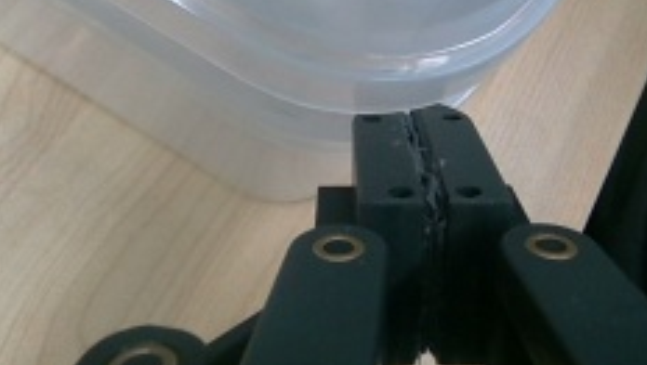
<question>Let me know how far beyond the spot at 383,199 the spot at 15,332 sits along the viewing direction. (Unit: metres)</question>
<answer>~0.099 m</answer>
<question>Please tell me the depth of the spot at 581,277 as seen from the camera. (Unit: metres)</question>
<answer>~0.070 m</answer>
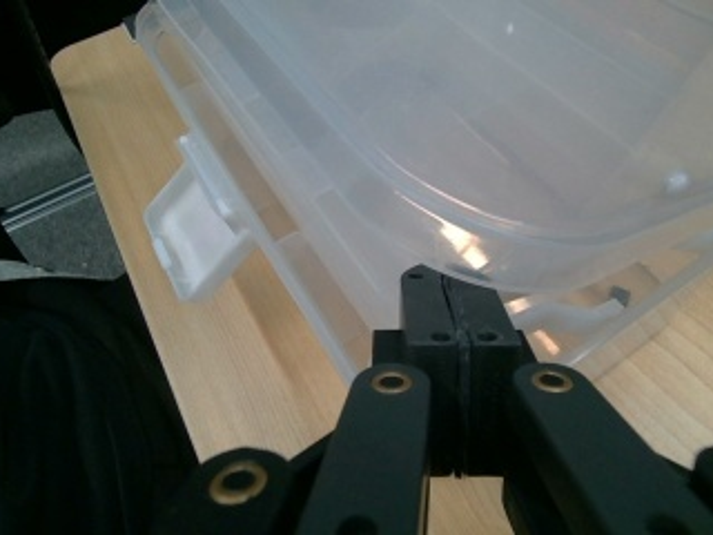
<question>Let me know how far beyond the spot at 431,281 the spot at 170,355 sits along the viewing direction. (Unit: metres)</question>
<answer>~0.180 m</answer>
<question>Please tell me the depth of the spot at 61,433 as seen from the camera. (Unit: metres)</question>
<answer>~0.269 m</answer>
